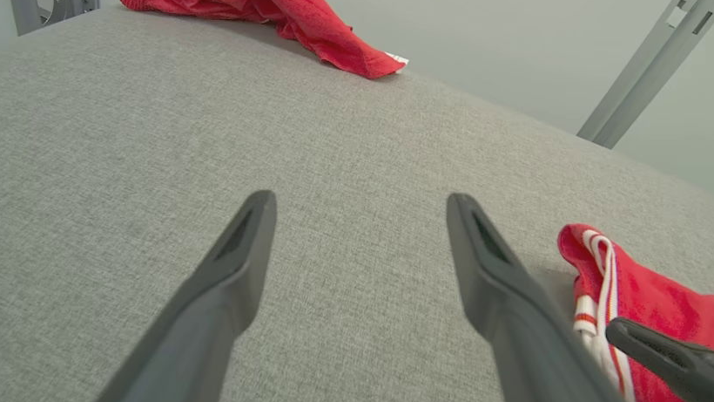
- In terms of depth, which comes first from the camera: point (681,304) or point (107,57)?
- Point (681,304).
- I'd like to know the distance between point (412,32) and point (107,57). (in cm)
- Approx. 52.4 centimetres.
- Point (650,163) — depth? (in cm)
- Approx. 75.8 centimetres.
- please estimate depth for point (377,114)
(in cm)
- Approx. 34.2 centimetres.
